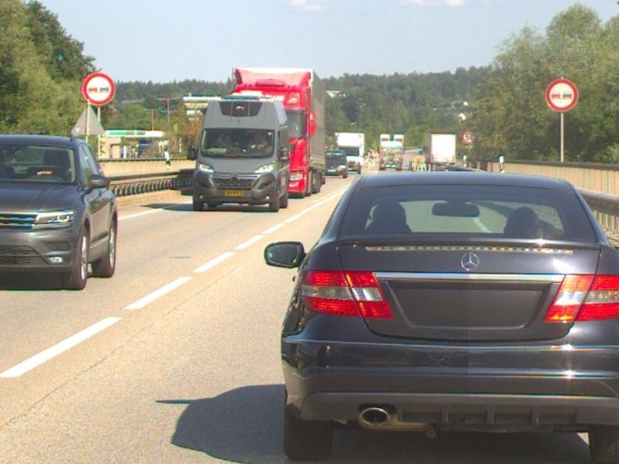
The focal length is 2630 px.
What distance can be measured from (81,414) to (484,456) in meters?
4.69

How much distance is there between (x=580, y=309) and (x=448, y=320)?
60 cm

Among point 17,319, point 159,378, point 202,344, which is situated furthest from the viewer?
point 17,319

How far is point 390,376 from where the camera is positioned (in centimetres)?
1111

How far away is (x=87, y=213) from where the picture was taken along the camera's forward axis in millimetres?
27450

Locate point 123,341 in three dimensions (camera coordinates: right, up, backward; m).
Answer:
(-1.47, -0.86, -20.97)

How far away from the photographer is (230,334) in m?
22.3

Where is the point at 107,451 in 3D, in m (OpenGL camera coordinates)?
(-1.02, -1.11, -13.45)

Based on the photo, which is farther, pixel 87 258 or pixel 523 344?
pixel 87 258

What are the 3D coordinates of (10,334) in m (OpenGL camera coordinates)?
(-2.47, -0.85, -21.93)

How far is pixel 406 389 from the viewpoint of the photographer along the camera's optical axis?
11.1m

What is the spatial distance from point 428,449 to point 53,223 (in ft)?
53.4

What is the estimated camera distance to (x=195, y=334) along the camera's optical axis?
72.8 ft

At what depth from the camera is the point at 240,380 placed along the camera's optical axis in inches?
704

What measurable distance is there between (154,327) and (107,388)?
5950mm

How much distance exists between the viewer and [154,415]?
15.4m

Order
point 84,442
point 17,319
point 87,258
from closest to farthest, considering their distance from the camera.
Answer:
point 84,442
point 17,319
point 87,258

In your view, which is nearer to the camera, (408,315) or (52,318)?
(408,315)

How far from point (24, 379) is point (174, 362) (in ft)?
6.67

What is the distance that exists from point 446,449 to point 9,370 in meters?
7.76

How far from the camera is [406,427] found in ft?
36.6

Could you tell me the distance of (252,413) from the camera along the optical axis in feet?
51.1

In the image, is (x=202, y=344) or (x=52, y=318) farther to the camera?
(x=52, y=318)
